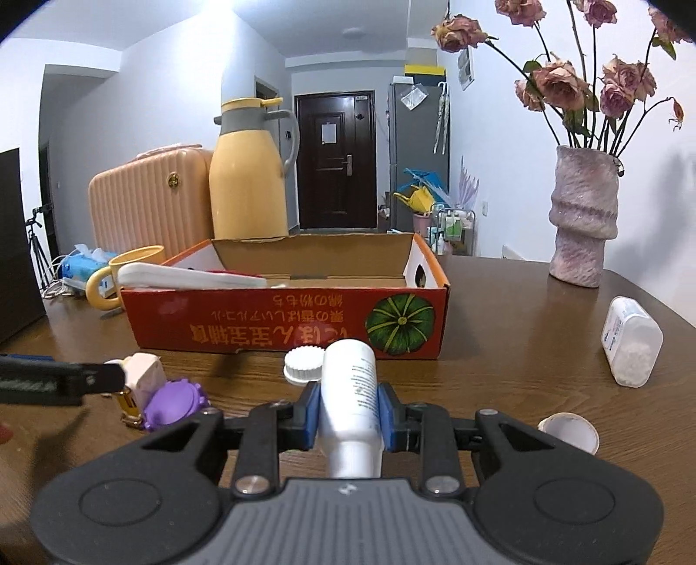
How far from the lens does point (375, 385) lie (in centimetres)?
13.8

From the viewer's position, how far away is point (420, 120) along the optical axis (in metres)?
2.561

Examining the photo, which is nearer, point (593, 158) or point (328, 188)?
point (593, 158)

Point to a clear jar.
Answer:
[630, 347]

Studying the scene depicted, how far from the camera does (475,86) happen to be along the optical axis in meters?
1.585

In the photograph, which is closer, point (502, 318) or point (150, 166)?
point (502, 318)

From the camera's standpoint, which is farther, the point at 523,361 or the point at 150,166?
the point at 150,166

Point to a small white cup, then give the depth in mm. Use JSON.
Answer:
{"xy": [570, 432], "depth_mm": 169}

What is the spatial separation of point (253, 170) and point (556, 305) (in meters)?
0.518

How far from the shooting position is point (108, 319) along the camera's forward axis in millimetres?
385

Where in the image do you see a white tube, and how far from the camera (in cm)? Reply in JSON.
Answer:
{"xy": [350, 391], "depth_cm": 12.8}

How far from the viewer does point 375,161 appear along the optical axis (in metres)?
4.296

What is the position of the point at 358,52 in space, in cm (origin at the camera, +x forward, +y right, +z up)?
(341.8, 12.6, 364.5)

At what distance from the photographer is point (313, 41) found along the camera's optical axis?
3.012 meters

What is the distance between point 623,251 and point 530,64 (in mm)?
491

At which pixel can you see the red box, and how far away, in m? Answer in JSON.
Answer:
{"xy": [283, 324], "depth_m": 0.280}

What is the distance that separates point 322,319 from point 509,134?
1497mm

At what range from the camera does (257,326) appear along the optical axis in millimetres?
283

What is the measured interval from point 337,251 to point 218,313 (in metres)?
0.243

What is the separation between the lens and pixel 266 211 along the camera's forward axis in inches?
20.74

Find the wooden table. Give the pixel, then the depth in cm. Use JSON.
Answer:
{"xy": [500, 383], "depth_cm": 25.2}

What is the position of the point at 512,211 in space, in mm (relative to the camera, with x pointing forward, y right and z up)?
(1310, 754, 476)
